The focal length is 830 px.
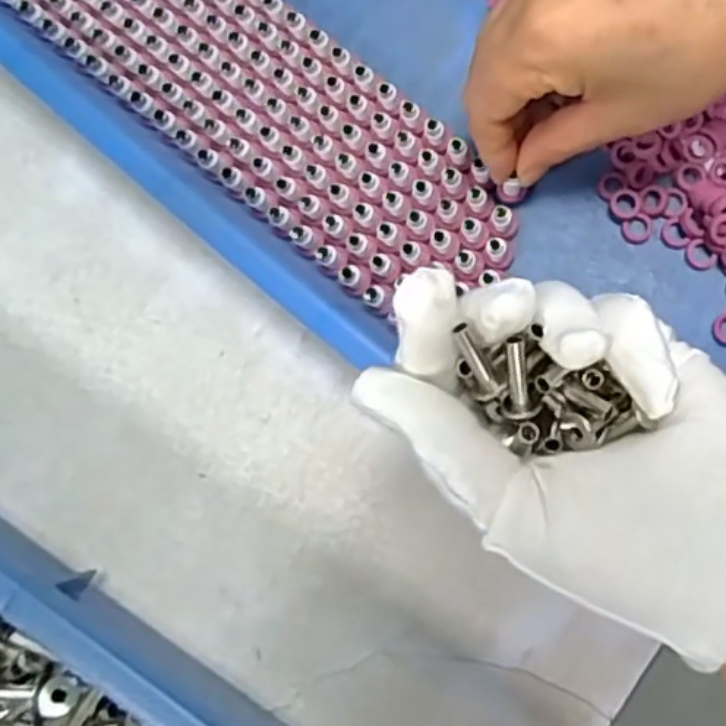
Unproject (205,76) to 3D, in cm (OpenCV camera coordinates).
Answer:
(-6.5, -12.2, 35.7)

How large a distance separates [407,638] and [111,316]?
0.177 m

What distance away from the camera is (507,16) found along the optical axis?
0.268 m

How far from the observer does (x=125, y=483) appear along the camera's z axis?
0.375 meters

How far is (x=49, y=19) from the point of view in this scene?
370 mm

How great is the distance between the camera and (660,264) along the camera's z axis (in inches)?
12.83

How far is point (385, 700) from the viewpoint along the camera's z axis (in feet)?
1.150

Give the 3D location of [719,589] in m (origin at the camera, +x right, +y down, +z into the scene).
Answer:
(0.090, 0.056, 0.209)

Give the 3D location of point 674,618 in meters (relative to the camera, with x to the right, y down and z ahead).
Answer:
(0.079, 0.064, 0.215)

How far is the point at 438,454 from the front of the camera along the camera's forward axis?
9.23 inches

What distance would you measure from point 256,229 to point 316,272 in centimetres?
3.1

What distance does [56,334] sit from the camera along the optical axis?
0.385m

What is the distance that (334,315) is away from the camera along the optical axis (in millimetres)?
315

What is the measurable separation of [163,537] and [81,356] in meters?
0.081

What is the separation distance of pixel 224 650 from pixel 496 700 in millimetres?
105

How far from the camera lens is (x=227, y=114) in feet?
1.166

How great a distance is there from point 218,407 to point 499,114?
0.170 meters

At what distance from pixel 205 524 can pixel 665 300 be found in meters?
0.203
